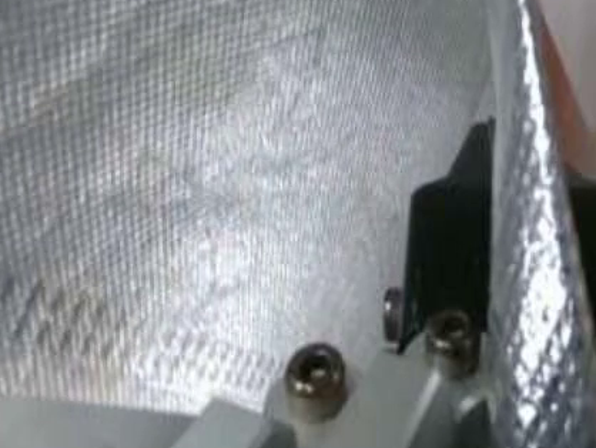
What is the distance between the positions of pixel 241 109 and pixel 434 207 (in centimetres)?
8.3

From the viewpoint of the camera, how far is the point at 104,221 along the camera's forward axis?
0.632 ft

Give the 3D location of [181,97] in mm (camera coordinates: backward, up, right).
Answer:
(-187, 25, -29)

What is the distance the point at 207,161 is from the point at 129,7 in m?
0.04

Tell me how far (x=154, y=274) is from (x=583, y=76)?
4.174 ft

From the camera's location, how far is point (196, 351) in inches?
7.56

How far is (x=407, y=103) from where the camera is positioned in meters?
0.17

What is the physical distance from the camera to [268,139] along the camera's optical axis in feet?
0.62

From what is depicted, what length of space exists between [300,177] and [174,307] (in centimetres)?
4.1

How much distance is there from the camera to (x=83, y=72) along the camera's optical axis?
7.26 inches

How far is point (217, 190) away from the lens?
0.19 metres

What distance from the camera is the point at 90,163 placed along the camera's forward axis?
0.623 ft

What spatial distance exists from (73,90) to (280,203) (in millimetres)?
55

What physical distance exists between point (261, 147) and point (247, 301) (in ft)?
0.10

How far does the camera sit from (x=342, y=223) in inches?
7.15

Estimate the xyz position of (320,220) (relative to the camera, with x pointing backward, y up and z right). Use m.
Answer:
(-0.186, 0.001, 0.006)

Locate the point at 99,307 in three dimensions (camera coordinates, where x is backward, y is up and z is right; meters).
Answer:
(-0.194, -0.016, -0.049)

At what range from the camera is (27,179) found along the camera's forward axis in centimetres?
18.8
